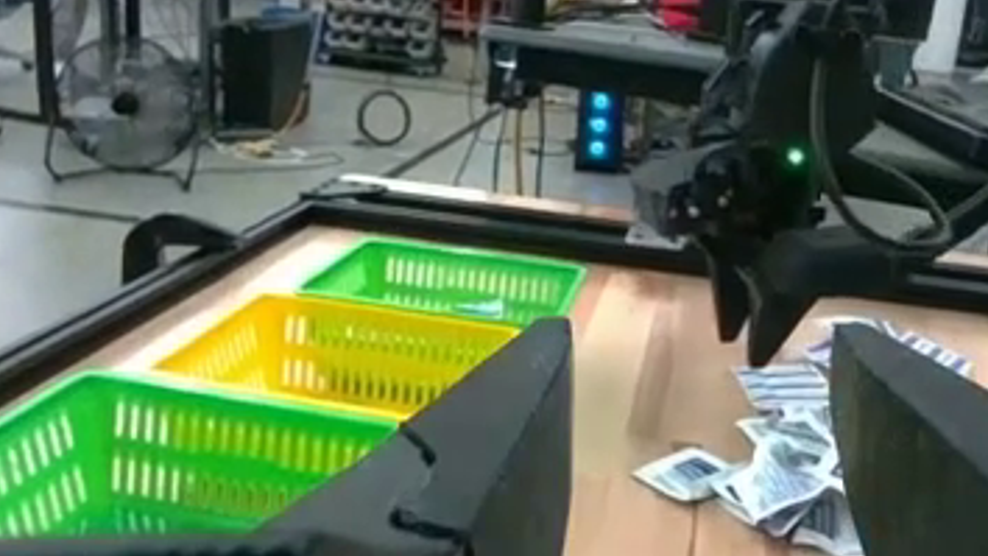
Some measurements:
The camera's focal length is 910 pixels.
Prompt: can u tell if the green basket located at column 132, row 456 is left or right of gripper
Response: Left

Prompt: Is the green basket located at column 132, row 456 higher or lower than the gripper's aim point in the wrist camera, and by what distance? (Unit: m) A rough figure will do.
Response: 0.18 m down

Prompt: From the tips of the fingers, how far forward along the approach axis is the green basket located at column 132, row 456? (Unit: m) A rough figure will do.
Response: 0.22 m

